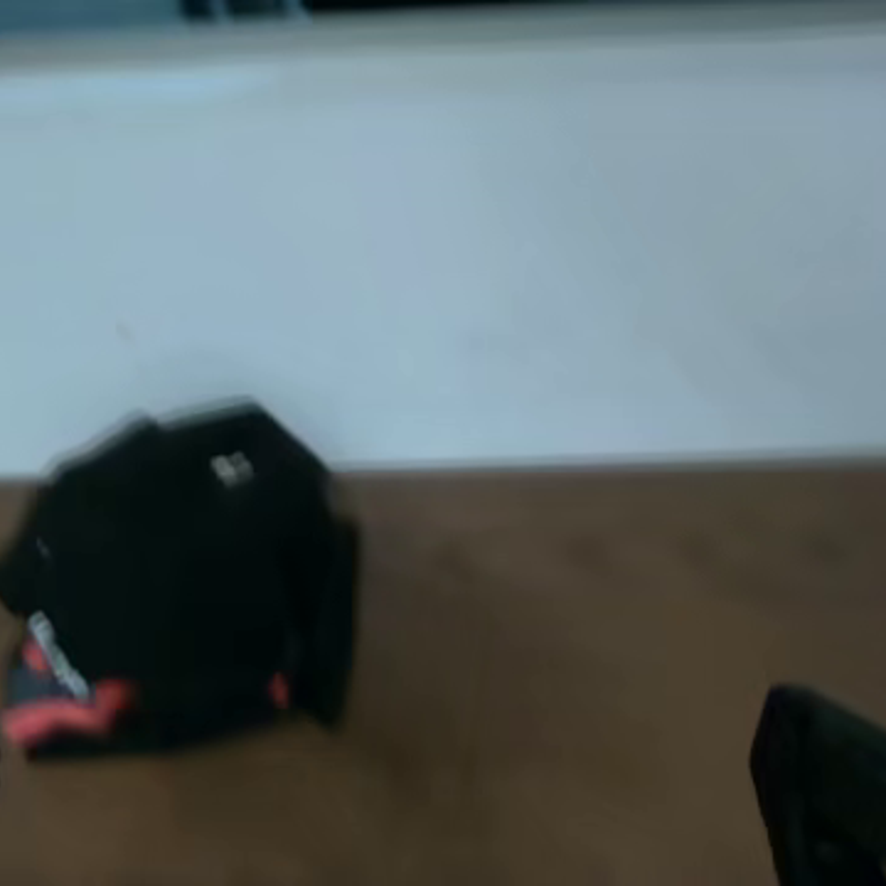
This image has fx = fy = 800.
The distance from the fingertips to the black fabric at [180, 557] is 44.3cm.
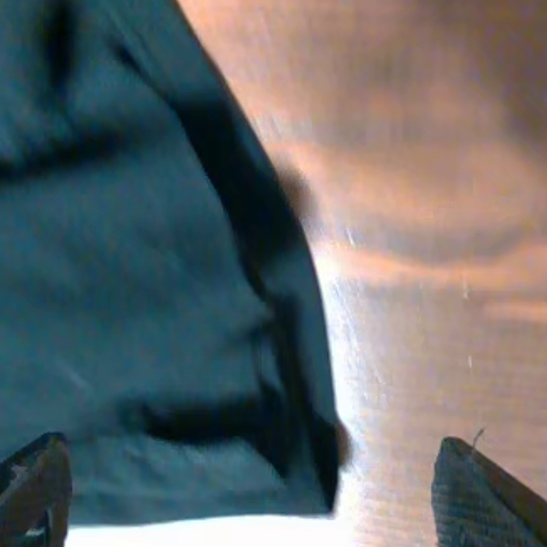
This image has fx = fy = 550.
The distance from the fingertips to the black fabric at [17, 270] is 13.3cm.
